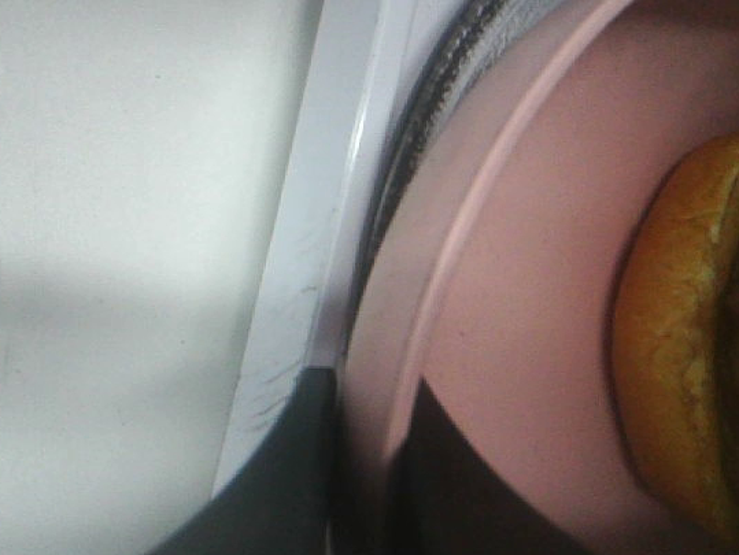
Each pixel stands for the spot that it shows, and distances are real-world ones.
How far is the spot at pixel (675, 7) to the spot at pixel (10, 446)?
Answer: 172 mm
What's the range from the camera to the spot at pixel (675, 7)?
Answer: 129 mm
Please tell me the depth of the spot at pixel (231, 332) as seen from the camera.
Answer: 188 mm
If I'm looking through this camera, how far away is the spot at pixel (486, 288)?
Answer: 134 mm
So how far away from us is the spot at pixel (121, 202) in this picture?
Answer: 167 mm
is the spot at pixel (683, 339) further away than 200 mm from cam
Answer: no
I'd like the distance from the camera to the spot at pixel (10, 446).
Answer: 163 mm
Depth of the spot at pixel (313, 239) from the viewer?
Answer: 152 mm
